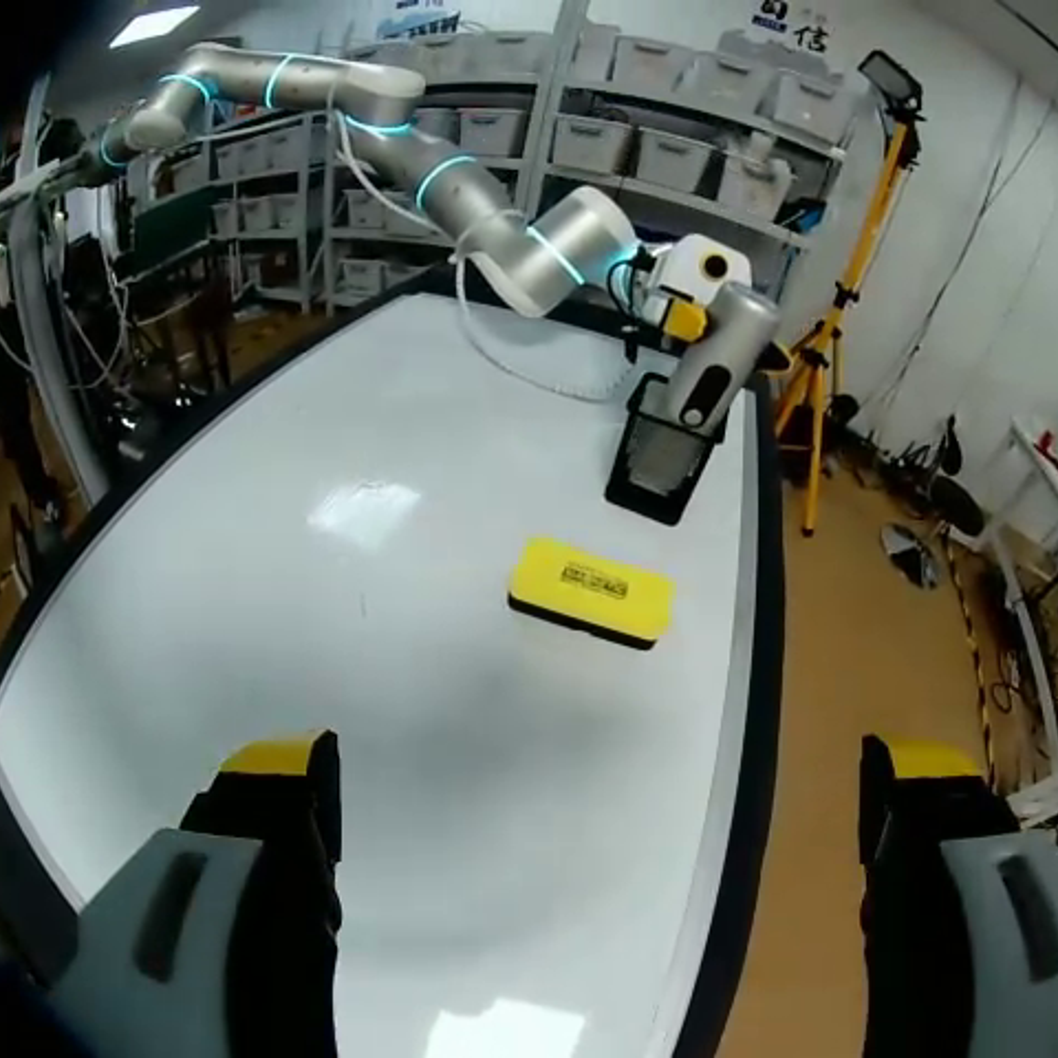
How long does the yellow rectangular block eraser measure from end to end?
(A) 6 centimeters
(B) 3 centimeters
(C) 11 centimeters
(C)
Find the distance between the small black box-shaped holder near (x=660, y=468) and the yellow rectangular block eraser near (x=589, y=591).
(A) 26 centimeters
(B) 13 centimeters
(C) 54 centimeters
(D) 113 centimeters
(B)
